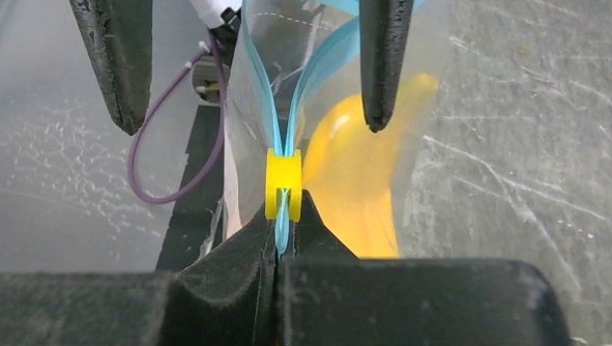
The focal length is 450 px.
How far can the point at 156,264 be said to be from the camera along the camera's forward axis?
0.50 m

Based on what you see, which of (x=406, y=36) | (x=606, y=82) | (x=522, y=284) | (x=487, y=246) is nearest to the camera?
(x=522, y=284)

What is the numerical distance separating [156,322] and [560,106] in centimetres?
56.1

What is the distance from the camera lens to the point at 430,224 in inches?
18.86

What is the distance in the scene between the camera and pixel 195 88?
56.2cm

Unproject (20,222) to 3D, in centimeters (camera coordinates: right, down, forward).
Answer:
(-34.5, 5.9, 54.4)

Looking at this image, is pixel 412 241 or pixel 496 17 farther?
pixel 496 17

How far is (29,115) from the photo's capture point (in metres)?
0.59

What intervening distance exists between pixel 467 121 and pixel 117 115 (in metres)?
0.47

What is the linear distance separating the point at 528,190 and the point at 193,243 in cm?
36.7

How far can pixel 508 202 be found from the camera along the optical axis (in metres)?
0.47

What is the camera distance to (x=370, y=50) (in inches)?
4.09

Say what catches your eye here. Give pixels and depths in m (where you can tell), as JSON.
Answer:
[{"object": "light-blue zipper", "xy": [281, 227], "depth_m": 0.107}, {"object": "yellow slider", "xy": [283, 182]}]

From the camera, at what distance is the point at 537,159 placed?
484 millimetres

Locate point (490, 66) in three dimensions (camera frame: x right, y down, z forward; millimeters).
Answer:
(220, -127, 527)

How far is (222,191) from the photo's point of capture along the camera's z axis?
0.52m

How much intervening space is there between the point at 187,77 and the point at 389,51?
0.51m

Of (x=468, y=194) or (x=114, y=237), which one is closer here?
(x=468, y=194)
